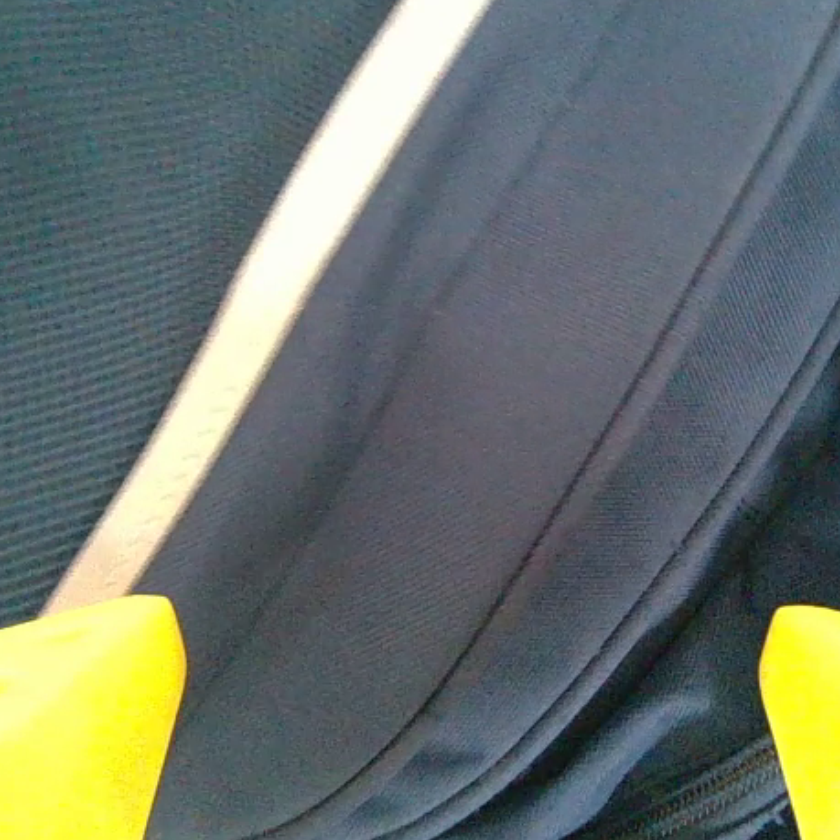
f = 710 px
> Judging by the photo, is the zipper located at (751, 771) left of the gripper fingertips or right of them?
right
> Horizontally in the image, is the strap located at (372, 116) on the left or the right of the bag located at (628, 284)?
left
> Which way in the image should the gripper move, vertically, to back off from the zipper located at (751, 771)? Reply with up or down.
up
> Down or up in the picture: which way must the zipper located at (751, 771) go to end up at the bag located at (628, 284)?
up
